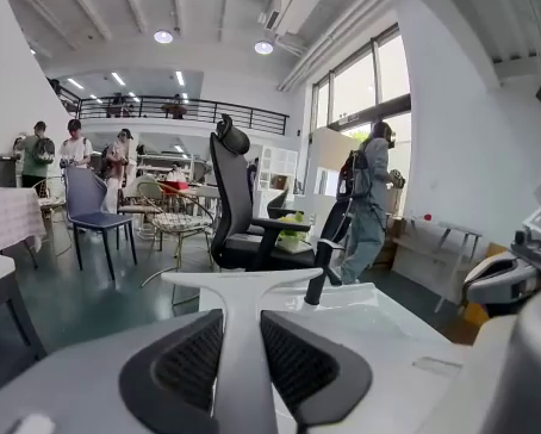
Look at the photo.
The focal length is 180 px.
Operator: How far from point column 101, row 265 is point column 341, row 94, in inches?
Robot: ~230.8 in
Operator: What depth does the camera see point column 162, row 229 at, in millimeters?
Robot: Maybe 985 mm.
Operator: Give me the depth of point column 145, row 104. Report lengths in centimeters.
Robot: Point column 145, row 104 sits about 490.4 cm away.
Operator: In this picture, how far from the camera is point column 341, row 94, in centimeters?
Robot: Depth: 422.9 cm.
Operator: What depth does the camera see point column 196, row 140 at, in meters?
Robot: Roughly 5.601 m.
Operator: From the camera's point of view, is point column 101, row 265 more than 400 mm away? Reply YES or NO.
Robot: YES
